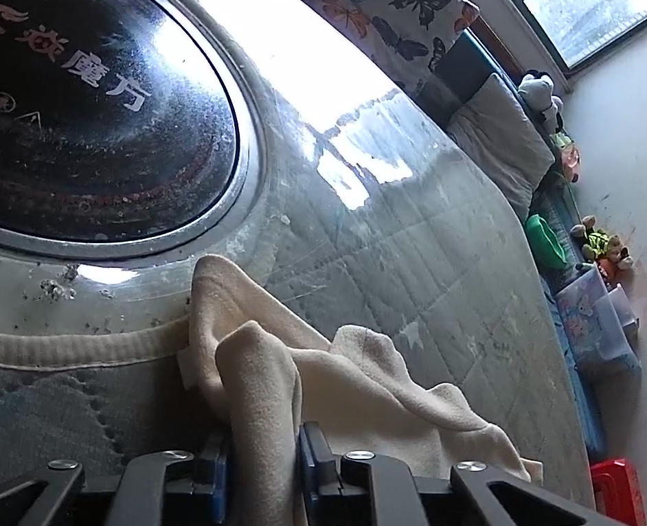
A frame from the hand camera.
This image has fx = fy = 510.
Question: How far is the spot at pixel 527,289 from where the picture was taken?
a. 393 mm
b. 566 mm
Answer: b. 566 mm

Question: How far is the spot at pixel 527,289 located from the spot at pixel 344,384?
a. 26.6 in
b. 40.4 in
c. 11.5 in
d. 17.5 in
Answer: d. 17.5 in

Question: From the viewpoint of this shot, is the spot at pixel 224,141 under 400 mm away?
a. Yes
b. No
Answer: a. Yes

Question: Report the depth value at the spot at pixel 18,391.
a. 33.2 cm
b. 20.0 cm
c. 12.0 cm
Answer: c. 12.0 cm

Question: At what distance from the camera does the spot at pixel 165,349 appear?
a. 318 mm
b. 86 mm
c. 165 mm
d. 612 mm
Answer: c. 165 mm

